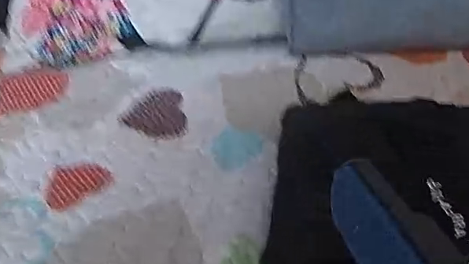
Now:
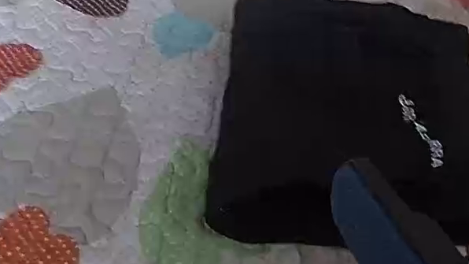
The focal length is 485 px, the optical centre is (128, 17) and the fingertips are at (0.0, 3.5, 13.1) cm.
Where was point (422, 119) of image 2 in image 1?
[448, 197]
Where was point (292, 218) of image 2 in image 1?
out of view
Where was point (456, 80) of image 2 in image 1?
out of view
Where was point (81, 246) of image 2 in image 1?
out of view
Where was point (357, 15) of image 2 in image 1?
[390, 113]
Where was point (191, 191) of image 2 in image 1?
out of view
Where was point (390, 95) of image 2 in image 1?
[419, 180]
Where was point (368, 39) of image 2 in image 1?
[395, 133]
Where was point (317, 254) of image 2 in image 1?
out of view
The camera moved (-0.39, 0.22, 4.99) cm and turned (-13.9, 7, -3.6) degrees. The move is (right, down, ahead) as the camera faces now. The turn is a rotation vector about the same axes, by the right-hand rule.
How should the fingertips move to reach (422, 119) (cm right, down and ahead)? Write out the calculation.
Match in image 1: (448, 197)
Lens distortion: too large to triangulate
Depth by eye ≈ 24.0 cm
Right of the camera ≈ 17.1 cm
Down from the camera ≈ 5.9 cm
Offset = (right, down, depth) - fingertips = (17.1, 5.9, 24.0) - (0.0, 3.5, 13.1) = (17.1, 2.4, 10.9) cm
Between the fingers? no
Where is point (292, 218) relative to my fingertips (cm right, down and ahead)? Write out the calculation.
Match in image 1: out of view, so can't triangulate
Depth by eye ≈ 23.1 cm
Right of the camera ≈ 8.7 cm
Down from the camera ≈ 10.6 cm
Offset = (right, down, depth) - fingertips = (8.7, 10.6, 23.1) - (0.0, 3.5, 13.1) = (8.7, 7.1, 10.0) cm
Between the fingers? no
